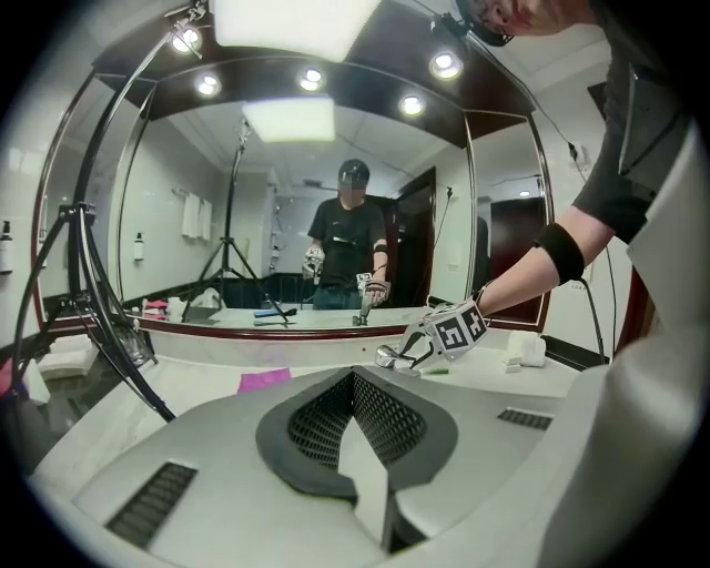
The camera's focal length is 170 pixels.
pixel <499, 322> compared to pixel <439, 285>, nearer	pixel <499, 322>
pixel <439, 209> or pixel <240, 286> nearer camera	pixel <439, 209>
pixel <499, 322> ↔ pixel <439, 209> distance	95.4 cm
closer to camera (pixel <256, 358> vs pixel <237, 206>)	pixel <256, 358>
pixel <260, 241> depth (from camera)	169.8 cm
